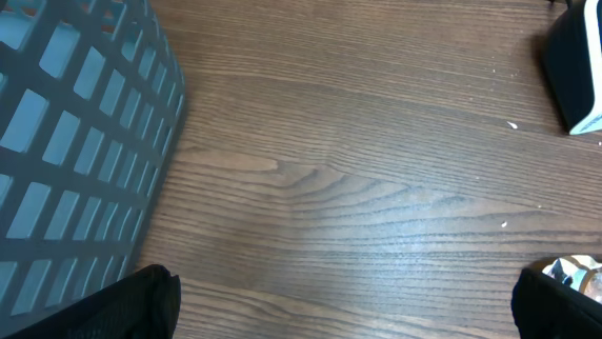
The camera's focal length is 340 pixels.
Measured from the fingertips in the gripper frame, the grey basket seen at column 92, row 79 lies 0.129 m left, 0.034 m up and 0.109 m forward.
